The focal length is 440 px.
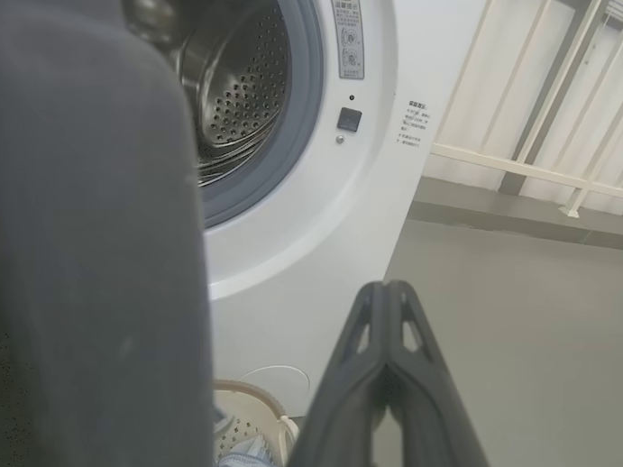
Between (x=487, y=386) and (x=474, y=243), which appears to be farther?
(x=474, y=243)

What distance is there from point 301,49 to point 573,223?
5.484 feet

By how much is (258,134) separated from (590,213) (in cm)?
185.2

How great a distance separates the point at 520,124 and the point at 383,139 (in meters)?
1.387

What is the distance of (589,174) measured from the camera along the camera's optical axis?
5.581 feet

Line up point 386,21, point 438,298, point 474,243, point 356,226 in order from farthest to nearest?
1. point 474,243
2. point 438,298
3. point 356,226
4. point 386,21

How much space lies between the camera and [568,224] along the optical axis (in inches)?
65.40

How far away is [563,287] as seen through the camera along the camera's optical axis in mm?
1324

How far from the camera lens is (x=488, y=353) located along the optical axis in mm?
945

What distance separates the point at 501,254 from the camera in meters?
1.437

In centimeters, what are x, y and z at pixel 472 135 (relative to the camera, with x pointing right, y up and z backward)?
(59.3, 36.5, -158.3)

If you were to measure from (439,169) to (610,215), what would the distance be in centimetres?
90.3

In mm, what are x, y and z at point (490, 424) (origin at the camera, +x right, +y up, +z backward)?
(326, -356, -769)

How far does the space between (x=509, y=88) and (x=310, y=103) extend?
126.9 cm

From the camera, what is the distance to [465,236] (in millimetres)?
1496

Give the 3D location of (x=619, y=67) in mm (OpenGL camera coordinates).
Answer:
(1119, 619, -1454)

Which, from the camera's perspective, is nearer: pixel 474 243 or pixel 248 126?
pixel 248 126

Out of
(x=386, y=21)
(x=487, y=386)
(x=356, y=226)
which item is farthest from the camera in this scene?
(x=487, y=386)

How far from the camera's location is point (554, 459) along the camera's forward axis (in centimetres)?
72.5

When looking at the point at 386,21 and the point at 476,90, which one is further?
the point at 476,90

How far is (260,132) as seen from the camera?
487 millimetres

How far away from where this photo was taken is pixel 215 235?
51.3 centimetres

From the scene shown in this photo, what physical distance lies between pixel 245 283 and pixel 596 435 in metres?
0.771
